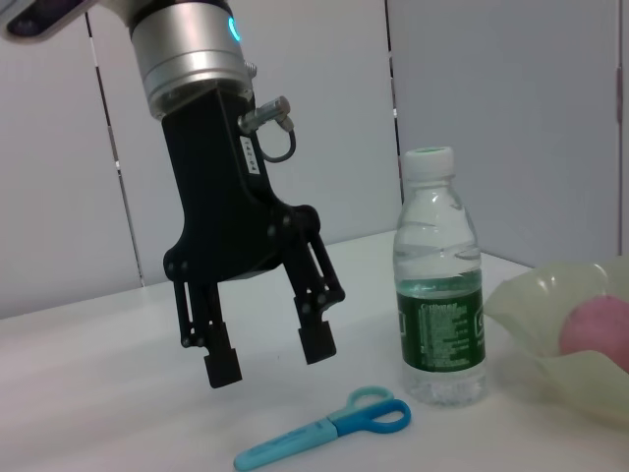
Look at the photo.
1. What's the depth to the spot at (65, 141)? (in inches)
around 29.4 inches
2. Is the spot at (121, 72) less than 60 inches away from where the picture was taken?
yes
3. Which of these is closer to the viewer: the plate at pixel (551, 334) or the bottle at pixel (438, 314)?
the bottle
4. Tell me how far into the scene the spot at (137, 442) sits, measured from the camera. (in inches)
around 16.7 inches
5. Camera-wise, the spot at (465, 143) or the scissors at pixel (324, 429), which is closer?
the scissors at pixel (324, 429)
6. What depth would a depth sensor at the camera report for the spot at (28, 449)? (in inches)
around 17.0 inches
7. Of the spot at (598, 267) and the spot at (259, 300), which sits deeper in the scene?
the spot at (259, 300)
